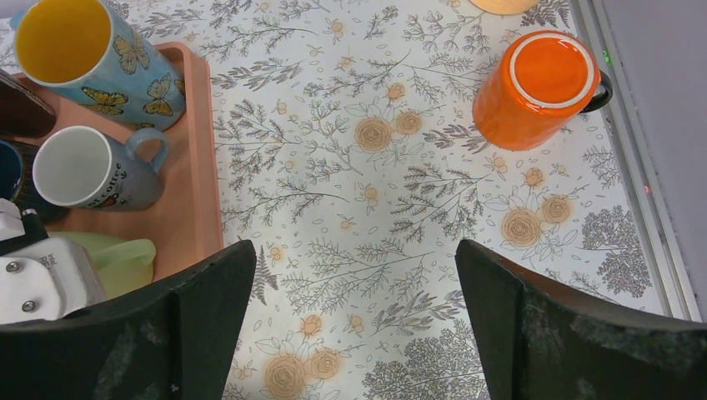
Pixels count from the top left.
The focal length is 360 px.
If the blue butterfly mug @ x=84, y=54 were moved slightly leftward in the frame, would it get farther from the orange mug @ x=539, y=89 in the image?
Yes.
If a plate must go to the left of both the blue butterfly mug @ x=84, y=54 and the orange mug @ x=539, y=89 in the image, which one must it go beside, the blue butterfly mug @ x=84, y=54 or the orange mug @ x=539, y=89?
The blue butterfly mug.
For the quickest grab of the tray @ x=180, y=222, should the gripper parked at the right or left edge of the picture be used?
Left.
